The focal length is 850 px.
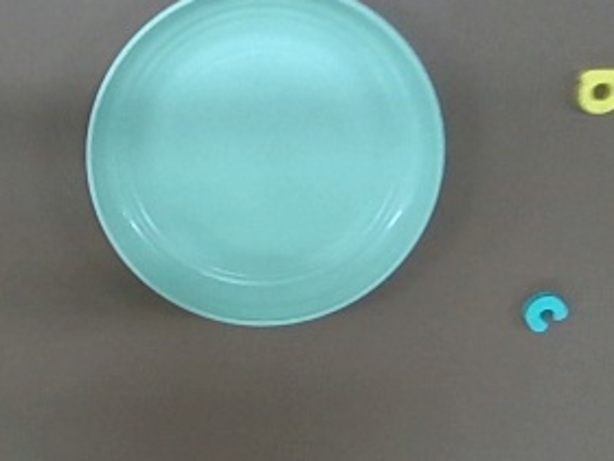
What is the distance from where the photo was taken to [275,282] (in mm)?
512

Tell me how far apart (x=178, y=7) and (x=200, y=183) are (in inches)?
4.06

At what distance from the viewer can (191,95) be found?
0.47 meters

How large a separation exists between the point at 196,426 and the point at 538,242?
0.24 m

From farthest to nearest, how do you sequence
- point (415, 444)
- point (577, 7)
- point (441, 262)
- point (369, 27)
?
point (415, 444)
point (441, 262)
point (577, 7)
point (369, 27)

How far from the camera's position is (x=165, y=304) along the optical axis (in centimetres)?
51.8

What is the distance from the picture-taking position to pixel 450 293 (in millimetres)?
537

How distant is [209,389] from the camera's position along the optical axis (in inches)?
21.29

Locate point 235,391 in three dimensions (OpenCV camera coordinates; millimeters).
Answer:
(-47, 103, 543)

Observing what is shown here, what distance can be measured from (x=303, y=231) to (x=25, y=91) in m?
0.18

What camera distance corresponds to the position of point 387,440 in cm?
56.7

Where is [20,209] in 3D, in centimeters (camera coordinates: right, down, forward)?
(-16.9, -1.2, 48.8)

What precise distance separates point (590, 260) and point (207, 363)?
9.66 inches

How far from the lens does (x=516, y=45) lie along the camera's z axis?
492mm

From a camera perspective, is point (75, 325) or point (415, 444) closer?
point (75, 325)

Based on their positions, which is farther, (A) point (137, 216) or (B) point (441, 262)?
(B) point (441, 262)

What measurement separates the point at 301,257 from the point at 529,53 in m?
0.17

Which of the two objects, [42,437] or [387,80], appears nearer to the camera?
[387,80]

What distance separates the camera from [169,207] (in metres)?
0.49

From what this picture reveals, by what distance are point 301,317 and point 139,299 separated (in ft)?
0.33

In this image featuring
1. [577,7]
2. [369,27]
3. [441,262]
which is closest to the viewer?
[369,27]

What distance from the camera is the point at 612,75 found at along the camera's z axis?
499 millimetres

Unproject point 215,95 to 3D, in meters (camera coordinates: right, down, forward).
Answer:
(-0.052, -0.075, 0.475)
